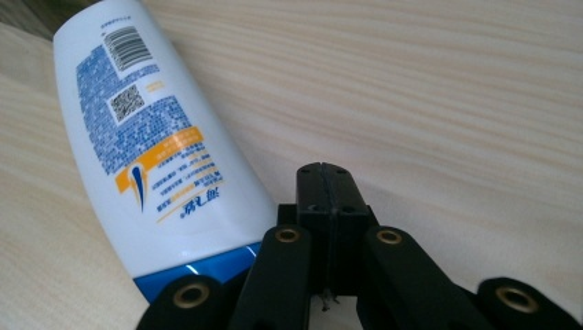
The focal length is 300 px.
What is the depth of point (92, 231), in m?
0.13
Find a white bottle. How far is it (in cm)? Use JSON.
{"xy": [184, 206], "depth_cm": 10.1}
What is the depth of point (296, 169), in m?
0.14
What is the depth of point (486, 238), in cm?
12.0
